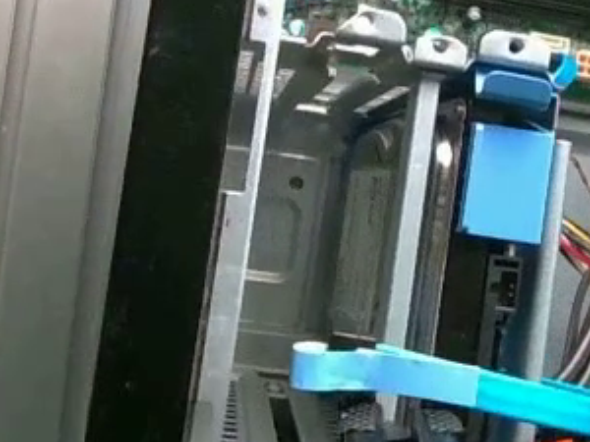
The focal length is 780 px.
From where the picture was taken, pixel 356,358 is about one hundred fifty-eight millimetres away.
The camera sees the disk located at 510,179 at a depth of one hundred eighty-two millimetres.
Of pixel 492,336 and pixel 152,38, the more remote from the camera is pixel 492,336.
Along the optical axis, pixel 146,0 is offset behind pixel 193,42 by one hundred seventy-one millimetres.
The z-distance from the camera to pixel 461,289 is one hundred eighty-six millimetres.
